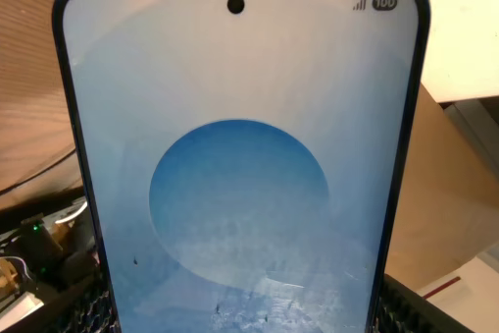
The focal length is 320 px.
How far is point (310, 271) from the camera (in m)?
0.082
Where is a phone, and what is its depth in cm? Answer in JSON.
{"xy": [241, 98], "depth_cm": 6.7}
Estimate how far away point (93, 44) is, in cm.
6.4
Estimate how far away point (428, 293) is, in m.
2.714
